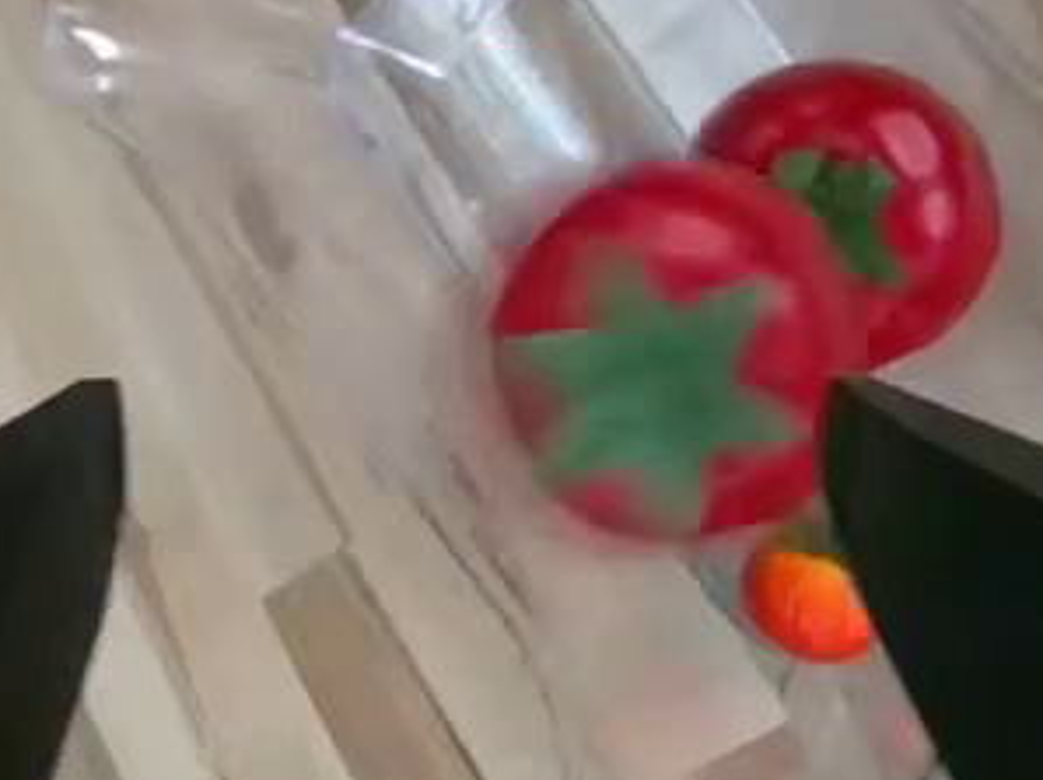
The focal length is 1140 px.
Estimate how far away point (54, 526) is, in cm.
8.7
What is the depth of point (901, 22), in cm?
28.5
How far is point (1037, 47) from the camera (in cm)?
27.1
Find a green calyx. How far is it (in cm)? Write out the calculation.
Location: (841, 190)
Opposite edges: (827, 232), (893, 175)
Size in the image = sqrt((893 - 827)^2 + (232 - 175)^2) = 87 px
True size: about 1.8 cm
Distance = focal length * true size / size in the image = 1140 * 1.8 / 87 = 23.6 cm
